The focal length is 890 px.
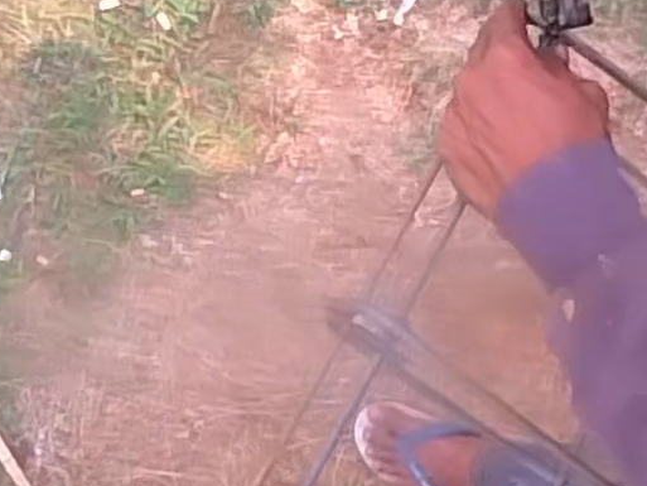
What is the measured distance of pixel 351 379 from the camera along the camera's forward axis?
47.43 inches

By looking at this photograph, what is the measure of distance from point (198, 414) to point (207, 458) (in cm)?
5.8

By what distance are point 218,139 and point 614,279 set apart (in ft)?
3.108

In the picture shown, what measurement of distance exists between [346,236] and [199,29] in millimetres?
397

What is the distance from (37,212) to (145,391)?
30.1 cm

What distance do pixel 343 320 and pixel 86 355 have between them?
359 millimetres

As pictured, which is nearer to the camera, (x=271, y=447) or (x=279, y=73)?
(x=271, y=447)

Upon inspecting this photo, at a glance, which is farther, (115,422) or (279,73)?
(279,73)

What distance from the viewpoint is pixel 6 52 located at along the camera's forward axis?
1296 millimetres

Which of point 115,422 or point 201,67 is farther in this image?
point 201,67

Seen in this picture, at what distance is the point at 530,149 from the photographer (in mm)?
439

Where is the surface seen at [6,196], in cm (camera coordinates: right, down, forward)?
(-45.7, -6.7, 125.2)

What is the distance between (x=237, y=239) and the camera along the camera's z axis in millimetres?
1233

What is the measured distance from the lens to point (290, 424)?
119.2 centimetres

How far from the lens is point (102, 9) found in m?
1.329

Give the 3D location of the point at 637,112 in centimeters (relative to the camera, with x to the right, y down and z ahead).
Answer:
(46.1, -19.3, 133.4)

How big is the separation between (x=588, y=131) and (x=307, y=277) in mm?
809

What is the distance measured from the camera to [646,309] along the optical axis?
0.375 meters

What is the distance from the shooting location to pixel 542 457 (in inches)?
46.72

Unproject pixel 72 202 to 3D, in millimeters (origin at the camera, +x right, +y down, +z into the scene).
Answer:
(-361, -58, 1254)

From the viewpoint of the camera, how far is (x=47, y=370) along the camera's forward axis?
121.8 cm
